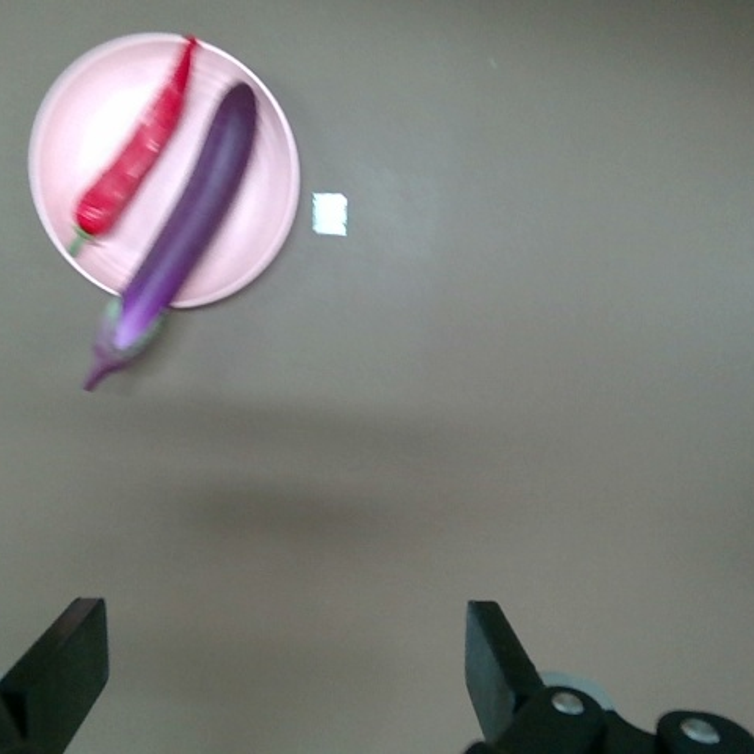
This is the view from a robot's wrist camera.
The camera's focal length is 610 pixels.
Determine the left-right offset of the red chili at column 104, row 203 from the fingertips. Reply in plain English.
16 cm left, more or less.
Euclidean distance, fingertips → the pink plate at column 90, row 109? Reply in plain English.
I estimate 44 cm.
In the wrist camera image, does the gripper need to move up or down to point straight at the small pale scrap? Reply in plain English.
That's a move up.
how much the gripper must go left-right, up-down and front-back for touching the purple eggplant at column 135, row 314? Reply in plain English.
Estimate: 13 cm left, 9 cm up and 28 cm forward.
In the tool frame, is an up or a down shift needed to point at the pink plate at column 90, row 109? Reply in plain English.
For pointing at the pink plate at column 90, row 109, the required vertical shift in gripper coordinates is up.
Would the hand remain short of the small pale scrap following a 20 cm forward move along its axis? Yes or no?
Yes.
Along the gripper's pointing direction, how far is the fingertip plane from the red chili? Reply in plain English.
Roughly 31 cm.
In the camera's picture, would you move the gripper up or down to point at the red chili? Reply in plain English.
Up, in the image.
